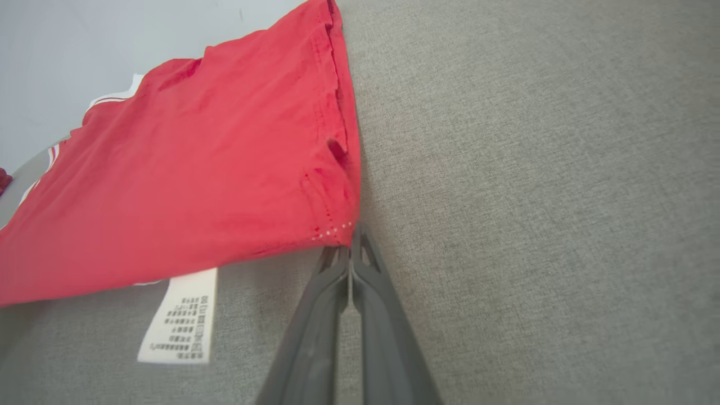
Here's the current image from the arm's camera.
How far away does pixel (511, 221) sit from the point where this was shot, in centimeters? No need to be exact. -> 13
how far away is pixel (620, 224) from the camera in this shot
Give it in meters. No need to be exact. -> 0.12
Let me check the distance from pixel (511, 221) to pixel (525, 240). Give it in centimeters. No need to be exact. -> 1
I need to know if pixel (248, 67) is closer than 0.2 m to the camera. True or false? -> false
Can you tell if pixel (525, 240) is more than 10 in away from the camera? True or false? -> false
